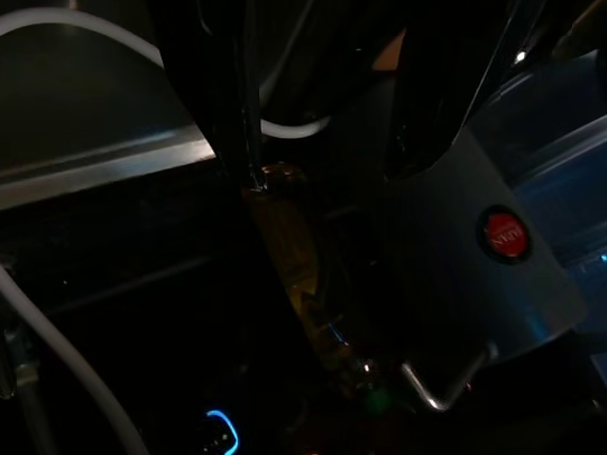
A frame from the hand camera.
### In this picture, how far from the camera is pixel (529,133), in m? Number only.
0.504

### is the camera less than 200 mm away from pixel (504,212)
Nope.

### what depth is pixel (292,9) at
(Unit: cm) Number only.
32.0

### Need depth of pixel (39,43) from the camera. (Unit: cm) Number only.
35.7

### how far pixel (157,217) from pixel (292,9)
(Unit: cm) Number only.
23.1

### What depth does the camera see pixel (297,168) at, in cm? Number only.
47.9

